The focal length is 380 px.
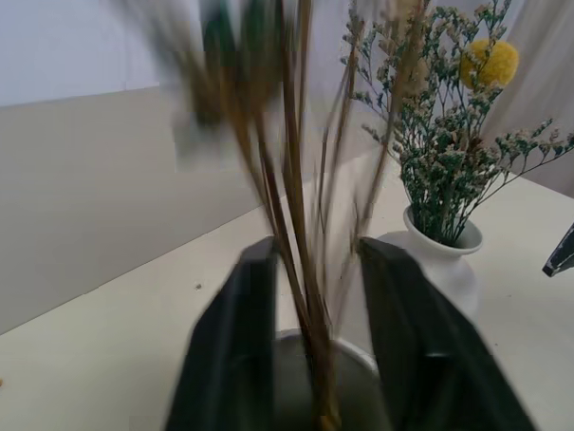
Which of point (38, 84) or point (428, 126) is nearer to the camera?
point (428, 126)

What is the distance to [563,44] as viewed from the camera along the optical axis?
1.038m

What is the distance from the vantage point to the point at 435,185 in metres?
0.197

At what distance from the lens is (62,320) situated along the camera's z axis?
283mm

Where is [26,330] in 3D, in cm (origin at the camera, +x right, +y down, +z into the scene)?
(-19.4, 8.6, 27.1)

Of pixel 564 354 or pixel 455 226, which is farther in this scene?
pixel 564 354

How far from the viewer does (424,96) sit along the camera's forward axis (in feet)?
0.593

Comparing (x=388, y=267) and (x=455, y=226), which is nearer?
(x=388, y=267)

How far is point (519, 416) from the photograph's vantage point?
2.22 inches

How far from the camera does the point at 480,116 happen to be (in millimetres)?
179

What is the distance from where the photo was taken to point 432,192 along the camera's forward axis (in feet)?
0.659

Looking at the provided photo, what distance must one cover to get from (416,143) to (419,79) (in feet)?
0.107

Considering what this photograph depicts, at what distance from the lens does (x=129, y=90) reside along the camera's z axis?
0.673 m

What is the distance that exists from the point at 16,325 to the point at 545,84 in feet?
4.424

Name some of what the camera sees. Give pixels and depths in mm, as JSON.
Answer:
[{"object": "squat vase", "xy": [443, 252], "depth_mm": 216}]

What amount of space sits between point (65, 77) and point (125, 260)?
0.373 meters

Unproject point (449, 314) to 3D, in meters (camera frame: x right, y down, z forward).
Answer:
(0.030, 0.018, 0.069)

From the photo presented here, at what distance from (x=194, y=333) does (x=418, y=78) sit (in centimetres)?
16.3
